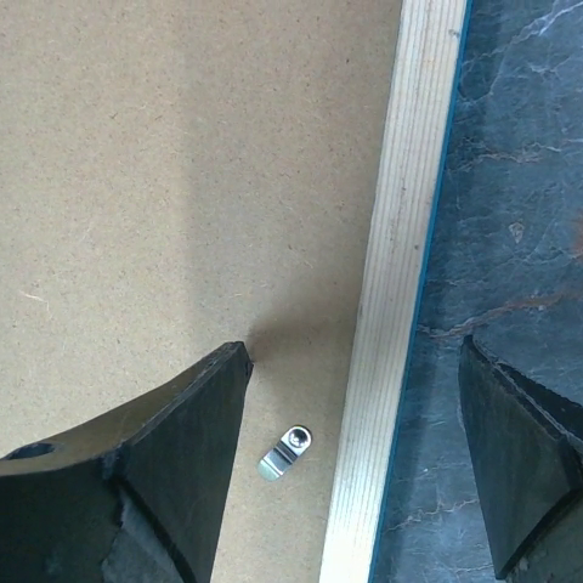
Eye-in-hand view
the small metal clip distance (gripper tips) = 3.6 centimeters.
